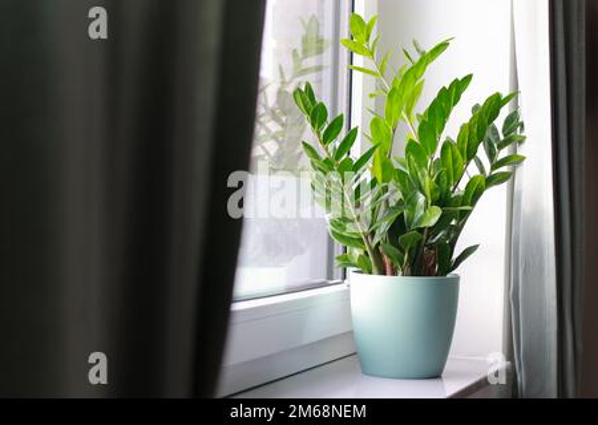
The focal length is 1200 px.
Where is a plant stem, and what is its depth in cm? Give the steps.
Position in the image: (358, 221)
Endpoints: (318, 134), (380, 274)
Size in the image = sqrt((380 - 318)^2 + (274 - 134)^2) = 153 px
True size: about 24.8 cm
Depth = focal length * true size / size in the image = 1200 * 24.8 / 153 = 194.5 cm
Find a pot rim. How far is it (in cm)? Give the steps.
Position in the image: (411, 278)
Endpoints: (347, 276), (460, 279)
Size in the image = sqrt((460 - 347)^2 + (279 - 276)^2) = 113 px
True size: about 18.1 cm
Depth = focal length * true size / size in the image = 1200 * 18.1 / 113 = 192.2 cm
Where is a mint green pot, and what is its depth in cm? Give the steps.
Position in the image: (403, 324)
Endpoints: (350, 280), (445, 357)
Size in the image = sqrt((445 - 350)^2 + (357 - 280)^2) = 122 px
True size: about 19.6 cm
Depth = focal length * true size / size in the image = 1200 * 19.6 / 122 = 192.8 cm
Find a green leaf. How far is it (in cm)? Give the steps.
Position in the image: (452, 162)
Endpoints: (448, 141), (455, 183)
Size in the image = sqrt((455 - 448)^2 + (183 - 141)^2) = 43 px
True size: about 6.9 cm
Depth = focal length * true size / size in the image = 1200 * 6.9 / 43 = 192.6 cm
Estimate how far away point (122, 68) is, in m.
1.30
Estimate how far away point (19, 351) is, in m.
1.24
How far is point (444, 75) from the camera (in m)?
2.31
